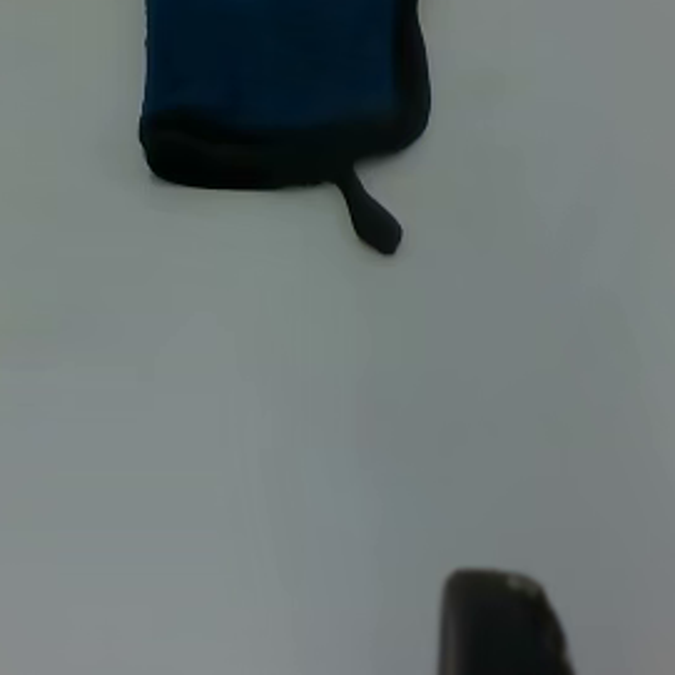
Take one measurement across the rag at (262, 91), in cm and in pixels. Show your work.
True span ≈ 10.9 cm
Opposite edges: (145, 86), (429, 100)
Span in pixels = sqrt((429 - 145)^2 + (100 - 86)^2) = 284 px
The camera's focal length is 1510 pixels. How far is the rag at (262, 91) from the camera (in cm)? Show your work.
Distance = focal length * true span / span in pixels = 1510 * 10.9 / 284 = 58.0 cm
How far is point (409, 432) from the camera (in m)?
0.52
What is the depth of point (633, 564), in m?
0.49
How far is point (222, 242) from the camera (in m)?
0.56
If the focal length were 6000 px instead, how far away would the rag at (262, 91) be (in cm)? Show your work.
Distance = focal length * true span / span in pixels = 6000 * 10.9 / 284 = 230.3 cm
